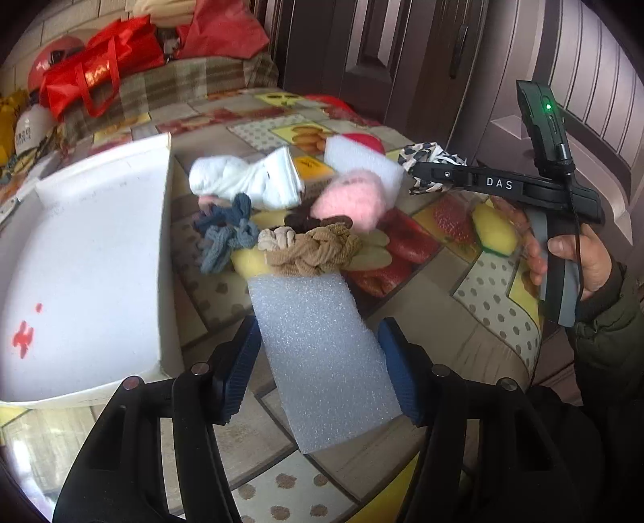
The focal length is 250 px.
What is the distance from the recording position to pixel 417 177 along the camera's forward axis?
211 millimetres

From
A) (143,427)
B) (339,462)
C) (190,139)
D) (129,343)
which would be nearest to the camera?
(143,427)

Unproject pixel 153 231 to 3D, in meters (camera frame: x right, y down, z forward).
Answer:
(-0.149, -0.028, 0.187)

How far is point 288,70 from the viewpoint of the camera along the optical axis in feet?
2.249

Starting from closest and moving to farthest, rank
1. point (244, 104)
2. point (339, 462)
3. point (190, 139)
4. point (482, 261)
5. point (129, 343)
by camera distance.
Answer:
1. point (339, 462)
2. point (129, 343)
3. point (482, 261)
4. point (190, 139)
5. point (244, 104)

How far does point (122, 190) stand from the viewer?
0.224 metres

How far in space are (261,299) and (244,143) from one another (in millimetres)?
306

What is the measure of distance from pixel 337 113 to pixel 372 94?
34.4 cm

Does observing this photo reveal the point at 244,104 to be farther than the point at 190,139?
Yes

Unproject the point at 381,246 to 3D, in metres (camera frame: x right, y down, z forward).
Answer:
(0.056, -0.015, 0.215)

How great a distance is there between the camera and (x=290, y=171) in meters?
0.171

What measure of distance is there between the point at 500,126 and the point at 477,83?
127 mm

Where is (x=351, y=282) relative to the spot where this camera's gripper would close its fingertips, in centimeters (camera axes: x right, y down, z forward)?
(2.5, -2.1, 5.3)

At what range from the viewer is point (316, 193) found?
0.225 m

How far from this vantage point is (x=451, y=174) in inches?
7.00

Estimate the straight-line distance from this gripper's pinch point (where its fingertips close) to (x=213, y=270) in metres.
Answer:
0.077

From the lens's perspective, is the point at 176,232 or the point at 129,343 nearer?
the point at 129,343

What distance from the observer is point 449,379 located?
0.216ft

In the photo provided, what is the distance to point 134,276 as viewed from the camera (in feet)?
0.502

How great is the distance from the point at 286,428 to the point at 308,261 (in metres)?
0.091

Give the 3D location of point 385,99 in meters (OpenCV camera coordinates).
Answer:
(0.216, -0.528, 0.655)

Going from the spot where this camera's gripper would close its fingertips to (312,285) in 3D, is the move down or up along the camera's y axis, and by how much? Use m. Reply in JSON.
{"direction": "up", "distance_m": 0.024}

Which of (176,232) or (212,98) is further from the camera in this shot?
(212,98)

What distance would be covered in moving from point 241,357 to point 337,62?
997 millimetres

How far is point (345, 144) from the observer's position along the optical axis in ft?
0.753

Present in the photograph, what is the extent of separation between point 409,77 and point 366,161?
59.7cm

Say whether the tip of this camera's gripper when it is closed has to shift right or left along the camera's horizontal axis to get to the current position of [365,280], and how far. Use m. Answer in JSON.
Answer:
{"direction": "right", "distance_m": 0.036}
